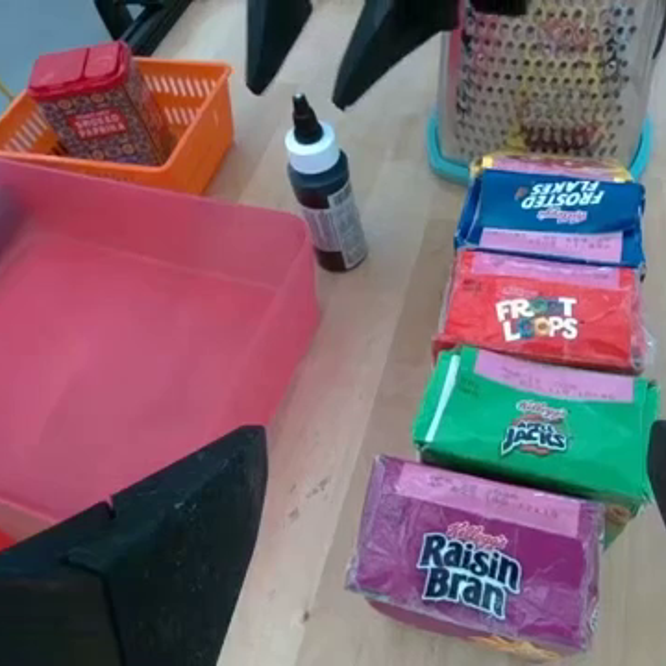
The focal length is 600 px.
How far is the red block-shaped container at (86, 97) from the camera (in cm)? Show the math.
Real size ~ 7.0 cm
Edges: (54, 133), (145, 87)
Size in pixels = sqrt((145 - 54)**2 + (133 - 87)**2) = 102 px
Distance from the camera = focal length * real size / size in pixels = 600 * 7.0 / 102 = 41.2 cm
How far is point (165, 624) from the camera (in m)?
0.07
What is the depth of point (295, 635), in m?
0.28
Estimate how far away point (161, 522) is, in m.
0.07
